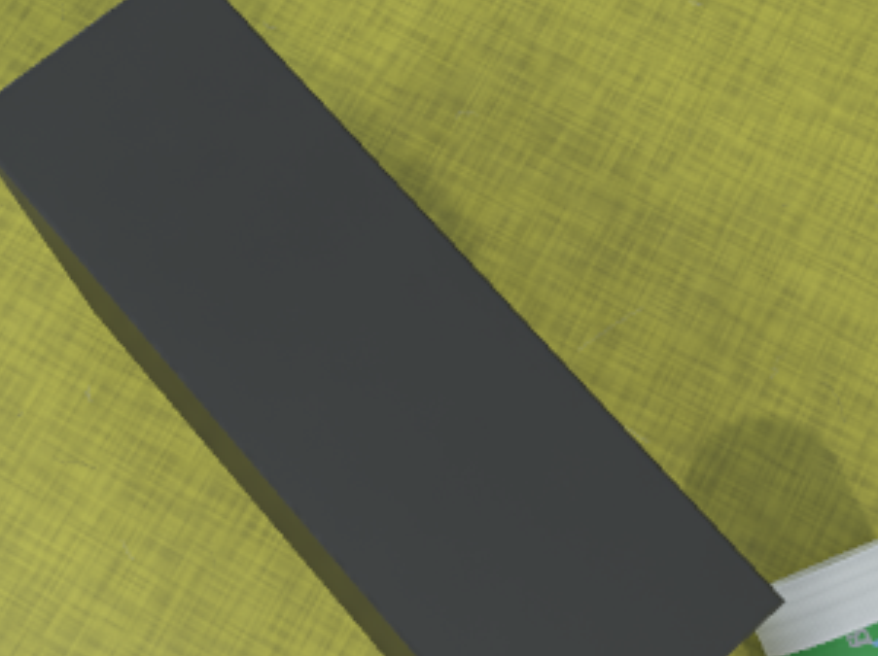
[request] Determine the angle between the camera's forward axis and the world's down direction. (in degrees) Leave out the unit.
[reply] 17
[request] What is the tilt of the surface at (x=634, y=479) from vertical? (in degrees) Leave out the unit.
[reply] 90
